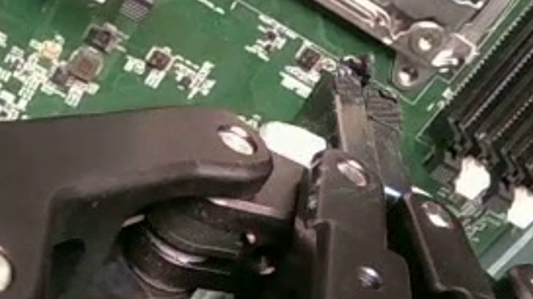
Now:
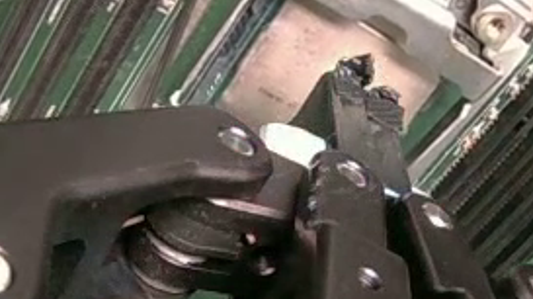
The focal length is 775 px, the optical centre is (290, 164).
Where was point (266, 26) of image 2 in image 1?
out of view
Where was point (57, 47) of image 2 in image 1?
out of view
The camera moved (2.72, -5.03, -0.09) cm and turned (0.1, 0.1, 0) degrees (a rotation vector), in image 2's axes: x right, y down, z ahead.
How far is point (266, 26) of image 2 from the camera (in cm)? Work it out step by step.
In image 1: out of view, so can't triangulate
Depth ~ 17.2 cm
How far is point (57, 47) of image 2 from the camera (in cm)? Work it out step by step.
In image 1: out of view, so can't triangulate
Depth ~ 17.6 cm
